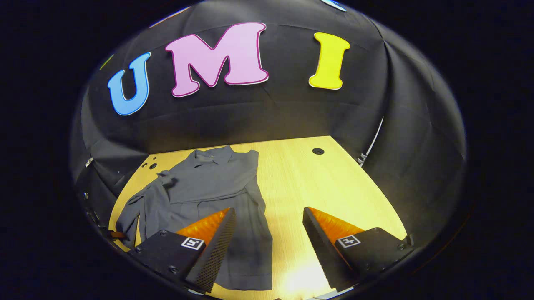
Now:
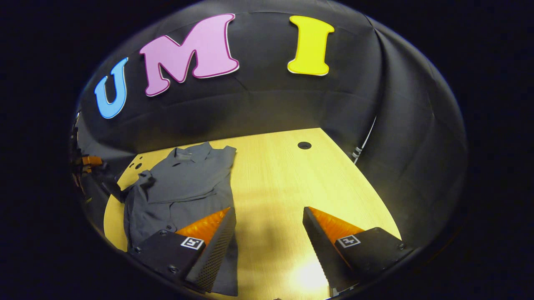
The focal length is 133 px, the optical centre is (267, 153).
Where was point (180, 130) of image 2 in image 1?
[201, 133]
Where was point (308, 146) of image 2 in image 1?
[321, 151]
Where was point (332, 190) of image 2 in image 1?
[345, 189]
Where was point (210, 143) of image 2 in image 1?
[231, 146]
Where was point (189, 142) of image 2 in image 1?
[209, 145]
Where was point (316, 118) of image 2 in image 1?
[327, 127]
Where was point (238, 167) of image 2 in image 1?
[262, 169]
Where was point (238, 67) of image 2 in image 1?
[267, 78]
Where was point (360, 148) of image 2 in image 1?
[365, 154]
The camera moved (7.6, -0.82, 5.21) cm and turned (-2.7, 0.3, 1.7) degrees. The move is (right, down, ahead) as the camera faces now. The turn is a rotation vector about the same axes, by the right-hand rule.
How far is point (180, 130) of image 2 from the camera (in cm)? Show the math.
In image 1: (201, 133)
Lens distortion: too large to triangulate
Depth ≈ 48.2 cm
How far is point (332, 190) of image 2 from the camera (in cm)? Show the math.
In image 1: (345, 189)
Lens distortion: too large to triangulate
Depth ≈ 31.4 cm
